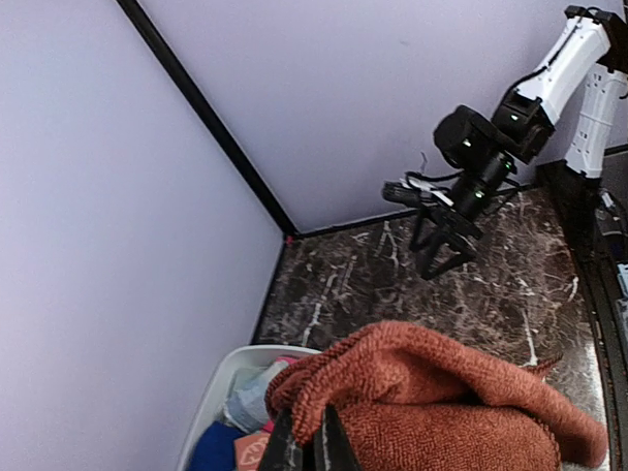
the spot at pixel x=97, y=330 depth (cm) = 49.8
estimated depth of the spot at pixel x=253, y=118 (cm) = 84.7
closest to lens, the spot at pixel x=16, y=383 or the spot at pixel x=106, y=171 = spot at pixel x=16, y=383
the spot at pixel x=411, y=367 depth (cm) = 10.5
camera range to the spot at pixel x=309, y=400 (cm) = 8.4
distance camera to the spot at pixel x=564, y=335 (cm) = 47.9
